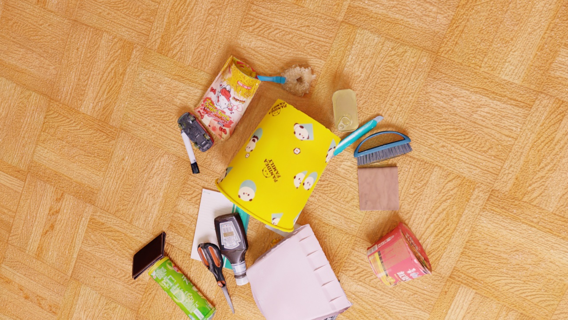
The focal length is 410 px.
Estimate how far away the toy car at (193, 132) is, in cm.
112.6
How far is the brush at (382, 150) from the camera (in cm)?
101.6
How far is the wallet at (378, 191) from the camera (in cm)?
104.5
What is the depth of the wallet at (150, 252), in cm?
116.8
